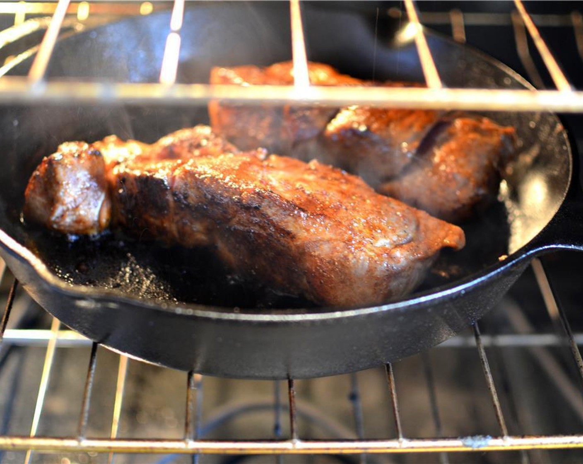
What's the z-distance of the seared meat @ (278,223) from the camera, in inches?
16.2 in

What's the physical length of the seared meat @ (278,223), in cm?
20.0 cm

